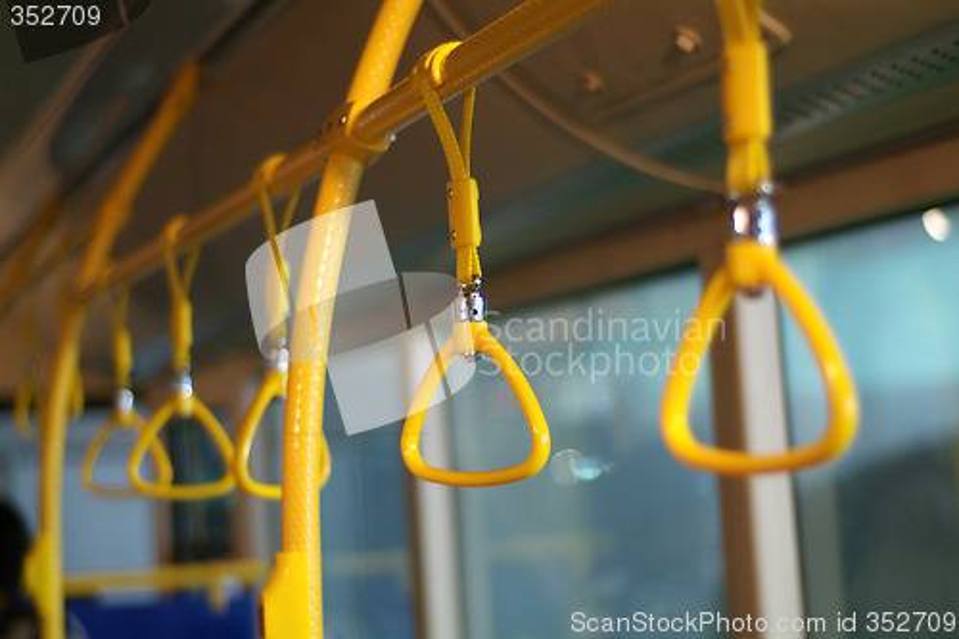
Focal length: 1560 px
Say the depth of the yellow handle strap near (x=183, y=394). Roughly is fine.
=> Depth: 1.9 meters.
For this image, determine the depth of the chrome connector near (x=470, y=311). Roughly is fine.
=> About 1.3 meters from the camera.
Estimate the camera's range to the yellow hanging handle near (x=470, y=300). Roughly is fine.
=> Approximately 1.3 meters.
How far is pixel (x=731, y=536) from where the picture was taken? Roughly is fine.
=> It's 2.0 meters away.
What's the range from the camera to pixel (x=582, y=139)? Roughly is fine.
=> I'd say 1.8 meters.
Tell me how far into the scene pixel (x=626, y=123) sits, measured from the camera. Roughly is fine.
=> That's 1.7 meters.
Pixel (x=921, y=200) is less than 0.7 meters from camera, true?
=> no
